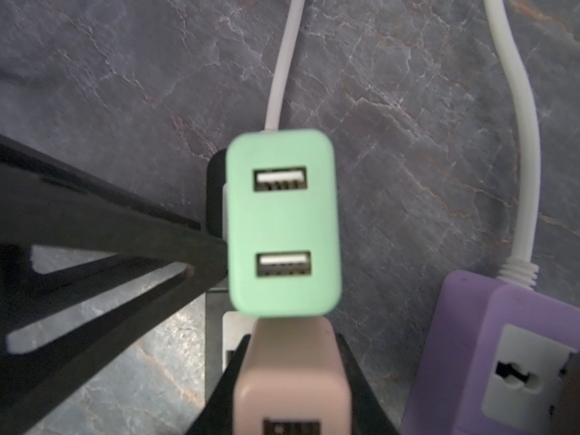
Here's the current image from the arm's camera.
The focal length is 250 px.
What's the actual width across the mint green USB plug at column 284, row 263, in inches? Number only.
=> 1.0
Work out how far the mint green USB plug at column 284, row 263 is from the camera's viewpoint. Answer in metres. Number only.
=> 0.056
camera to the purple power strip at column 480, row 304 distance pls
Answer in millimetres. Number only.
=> 99
